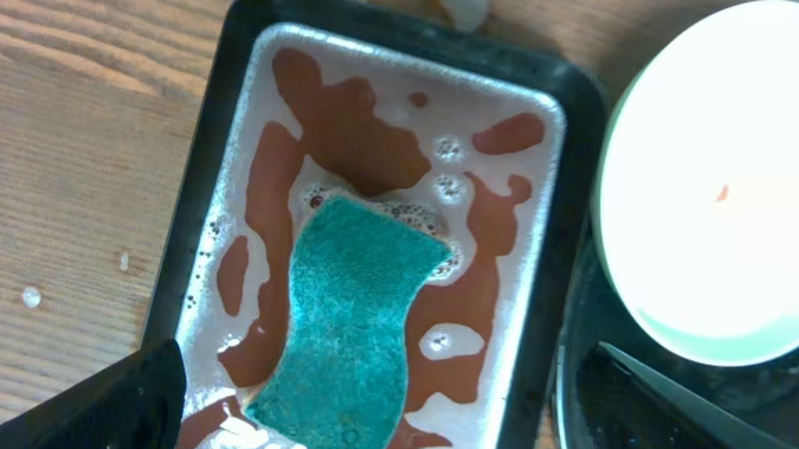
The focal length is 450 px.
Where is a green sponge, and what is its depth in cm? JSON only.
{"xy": [366, 260], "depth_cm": 21.8}
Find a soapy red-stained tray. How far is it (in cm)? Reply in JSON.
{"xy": [368, 103], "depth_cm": 24.4}
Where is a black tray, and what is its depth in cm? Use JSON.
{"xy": [275, 3], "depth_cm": 23.0}
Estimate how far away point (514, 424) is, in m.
0.24
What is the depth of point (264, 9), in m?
0.23
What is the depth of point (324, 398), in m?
0.21
